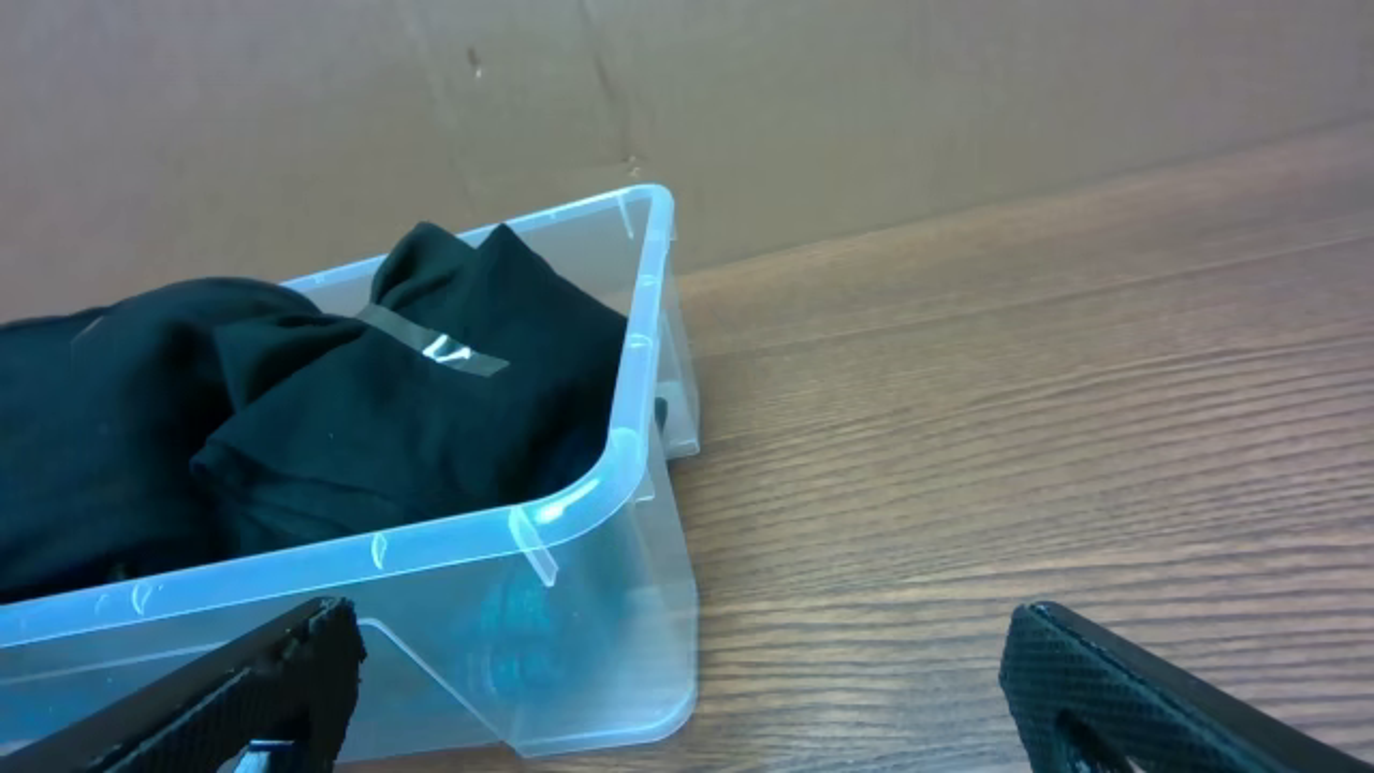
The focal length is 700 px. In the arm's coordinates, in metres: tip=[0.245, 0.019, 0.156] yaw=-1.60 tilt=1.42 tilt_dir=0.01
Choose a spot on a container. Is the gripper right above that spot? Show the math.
Container: pixel (527, 600)
Spot straight below the gripper: below the image
Offset right in the image ≈ -0.066 m
Offset up in the image ≈ 0.077 m
Image right, in the arm's axes = (cos(yaw), sin(yaw)) = (cos(-1.60), sin(-1.60)) = (-0.029, -1.000)
Image up, in the arm's axes = (-sin(yaw), cos(yaw)) = (1.000, -0.029)
Move = offset right × image right + offset up × image up = -0.066 × (-0.029, -1.000) + 0.077 × (1.000, -0.029) = (0.079, 0.064) m
New position = tip + move = (0.245, 0.019) + (0.079, 0.064) = (0.324, 0.083) m
Distance to move = √(0.079² + 0.064²) = 0.102 m
Lined up (within 0.02 m)? 0.102 ≥ 0.02, so no
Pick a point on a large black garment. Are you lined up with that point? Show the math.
Large black garment: pixel (374, 441)
Spot straight below the gripper: below the image
Offset right in the image ≈ -0.127 m
Offset up in the image ≈ 0.140 m
Image right, in the arm's axes = (cos(yaw), sin(yaw)) = (cos(-1.60), sin(-1.60)) = (-0.029, -1.000)
Image up, in the arm's axes = (-sin(yaw), cos(yaw)) = (1.000, -0.029)
Move = offset right × image right + offset up × image up = -0.127 × (-0.029, -1.000) + 0.140 × (1.000, -0.029) = (0.144, 0.123) m
New position = tip + move = (0.245, 0.019) + (0.144, 0.123) = (0.389, 0.142) m
Distance to move = √(0.144² + 0.123²) = 0.189 m
Lined up (within 0.02 m)? 0.189 ≥ 0.02, so no
